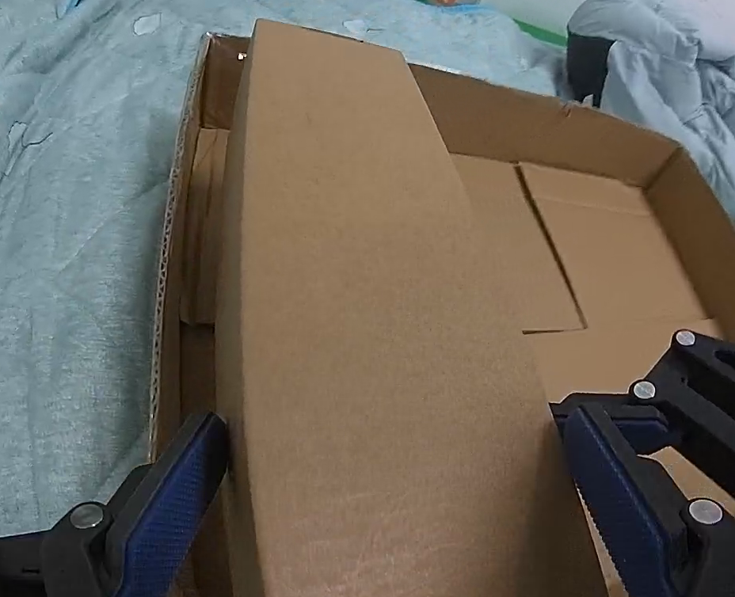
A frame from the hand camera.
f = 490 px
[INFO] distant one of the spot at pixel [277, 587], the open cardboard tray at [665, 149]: open cardboard tray at [665, 149]
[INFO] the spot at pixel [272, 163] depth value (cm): 16.9
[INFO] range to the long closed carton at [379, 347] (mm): 136
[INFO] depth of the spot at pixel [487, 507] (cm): 11.3
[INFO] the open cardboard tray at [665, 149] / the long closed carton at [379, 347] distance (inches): 17.5
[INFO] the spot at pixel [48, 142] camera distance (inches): 12.0
